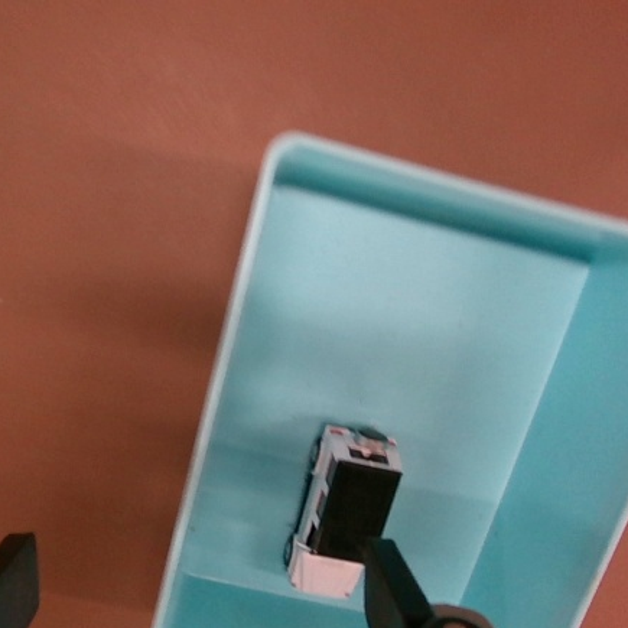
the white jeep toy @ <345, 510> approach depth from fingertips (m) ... 0.182
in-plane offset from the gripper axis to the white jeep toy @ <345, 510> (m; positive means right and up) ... (0.077, -0.064)
